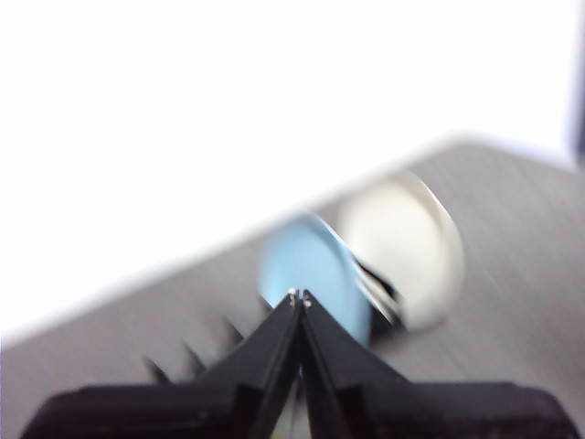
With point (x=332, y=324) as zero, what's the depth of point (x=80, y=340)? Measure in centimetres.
59.0 cm.
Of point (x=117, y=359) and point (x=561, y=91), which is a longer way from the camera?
Point (x=561, y=91).
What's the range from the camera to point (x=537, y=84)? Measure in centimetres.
126.2 cm.
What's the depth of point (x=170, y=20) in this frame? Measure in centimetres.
67.2 cm.
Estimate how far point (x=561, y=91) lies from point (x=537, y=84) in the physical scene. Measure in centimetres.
8.8 cm.
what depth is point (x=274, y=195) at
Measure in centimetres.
92.1 cm.
